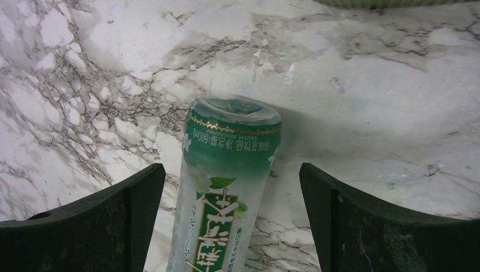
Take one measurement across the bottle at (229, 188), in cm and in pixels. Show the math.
Real size ≈ 5.5 cm
Edges: (180, 182), (262, 192)
Size in pixels = sqrt((262 - 180)^2 + (192 - 182)^2) = 83 px
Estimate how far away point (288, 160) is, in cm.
19.2
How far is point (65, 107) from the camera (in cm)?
29.9
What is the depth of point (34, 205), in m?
0.39
